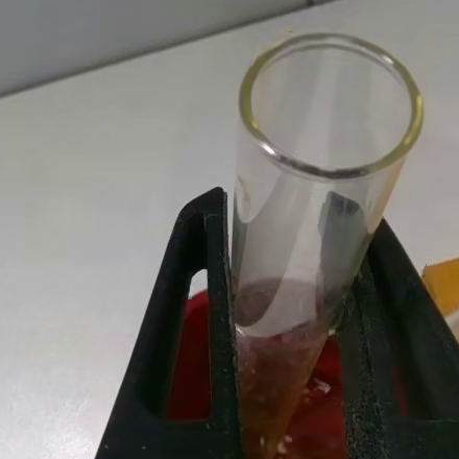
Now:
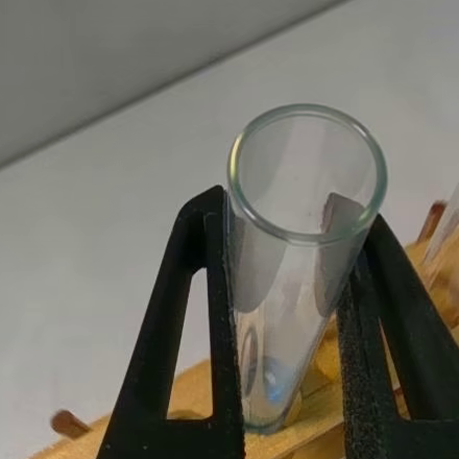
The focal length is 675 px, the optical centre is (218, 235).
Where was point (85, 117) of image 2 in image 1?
out of view
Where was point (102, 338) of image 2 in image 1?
out of view
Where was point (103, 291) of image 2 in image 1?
out of view
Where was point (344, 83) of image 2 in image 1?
out of view
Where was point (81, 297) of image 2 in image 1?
out of view
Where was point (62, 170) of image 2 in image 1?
out of view
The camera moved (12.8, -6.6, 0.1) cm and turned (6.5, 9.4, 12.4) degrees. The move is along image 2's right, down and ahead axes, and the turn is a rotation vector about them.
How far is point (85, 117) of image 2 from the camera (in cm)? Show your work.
Same point in image 1: out of view, so can't triangulate
Depth ≈ 36.6 cm
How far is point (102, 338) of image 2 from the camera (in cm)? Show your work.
Same point in image 1: out of view, so can't triangulate
Depth ≈ 31.0 cm
